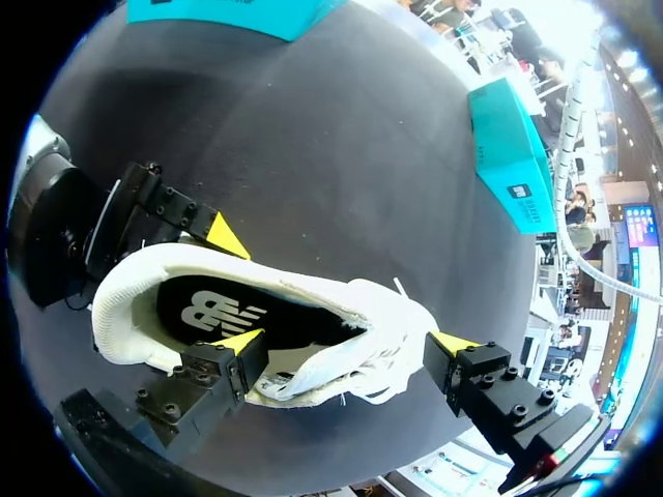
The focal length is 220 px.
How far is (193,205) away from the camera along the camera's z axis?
0.113 meters

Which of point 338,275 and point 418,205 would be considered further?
point 418,205

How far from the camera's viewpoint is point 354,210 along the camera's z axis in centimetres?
22.7

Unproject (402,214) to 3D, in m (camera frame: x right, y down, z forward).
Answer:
(0.069, -0.049, 0.261)

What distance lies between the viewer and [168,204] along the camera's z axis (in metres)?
0.103

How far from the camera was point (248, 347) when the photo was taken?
8.5cm

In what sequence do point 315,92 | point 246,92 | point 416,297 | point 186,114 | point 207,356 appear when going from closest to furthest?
point 207,356 < point 186,114 < point 246,92 < point 315,92 < point 416,297

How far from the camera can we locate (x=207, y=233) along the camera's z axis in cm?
11.8

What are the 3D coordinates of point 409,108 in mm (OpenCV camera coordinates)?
(101, -234, 280)

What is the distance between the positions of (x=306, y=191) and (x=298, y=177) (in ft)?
0.050

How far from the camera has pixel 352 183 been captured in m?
0.226

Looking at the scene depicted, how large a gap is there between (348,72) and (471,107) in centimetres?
39.0

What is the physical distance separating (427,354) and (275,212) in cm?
16.4

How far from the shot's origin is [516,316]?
528 mm

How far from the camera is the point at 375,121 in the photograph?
24.4 centimetres

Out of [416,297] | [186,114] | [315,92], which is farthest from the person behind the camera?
[416,297]

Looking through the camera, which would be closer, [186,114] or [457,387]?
[457,387]

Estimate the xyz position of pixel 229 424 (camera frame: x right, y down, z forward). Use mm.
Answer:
(-122, 177, 151)

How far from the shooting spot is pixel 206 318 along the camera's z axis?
123mm

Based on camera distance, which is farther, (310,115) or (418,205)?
(418,205)

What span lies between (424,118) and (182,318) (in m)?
0.407

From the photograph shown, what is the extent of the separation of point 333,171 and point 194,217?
0.477ft

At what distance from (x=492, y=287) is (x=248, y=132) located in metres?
0.516
